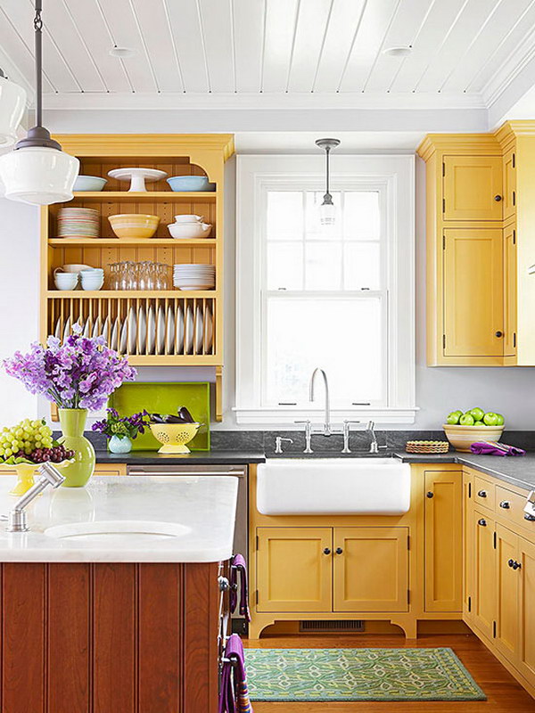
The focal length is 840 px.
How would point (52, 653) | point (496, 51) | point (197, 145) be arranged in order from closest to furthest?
point (52, 653), point (496, 51), point (197, 145)

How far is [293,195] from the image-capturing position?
5.02 m

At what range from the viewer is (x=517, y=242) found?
176 inches

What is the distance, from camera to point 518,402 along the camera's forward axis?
195 inches

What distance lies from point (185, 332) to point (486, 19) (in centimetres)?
219

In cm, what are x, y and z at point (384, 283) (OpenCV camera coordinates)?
(69, -43, 498)

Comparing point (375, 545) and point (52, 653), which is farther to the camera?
point (375, 545)

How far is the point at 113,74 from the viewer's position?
13.9ft

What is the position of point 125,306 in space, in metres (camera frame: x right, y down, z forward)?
(-0.81, -0.29, 4.81)

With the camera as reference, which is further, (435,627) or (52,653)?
(435,627)

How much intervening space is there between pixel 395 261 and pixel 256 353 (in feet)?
3.21

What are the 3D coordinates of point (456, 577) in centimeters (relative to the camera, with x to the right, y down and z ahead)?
(98, 114, 435)

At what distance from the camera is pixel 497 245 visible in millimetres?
4676

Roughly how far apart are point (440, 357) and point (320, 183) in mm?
1253

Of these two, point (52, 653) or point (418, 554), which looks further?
point (418, 554)

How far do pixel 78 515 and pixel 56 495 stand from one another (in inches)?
16.5

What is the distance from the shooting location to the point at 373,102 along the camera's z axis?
4.57m

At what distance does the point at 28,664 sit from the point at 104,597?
0.22 m

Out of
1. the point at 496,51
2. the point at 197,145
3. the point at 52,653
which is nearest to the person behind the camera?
the point at 52,653

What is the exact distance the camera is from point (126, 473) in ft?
14.0

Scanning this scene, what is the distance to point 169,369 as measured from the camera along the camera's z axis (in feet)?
16.3

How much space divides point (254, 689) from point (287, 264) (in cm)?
244

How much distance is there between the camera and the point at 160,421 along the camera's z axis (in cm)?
461
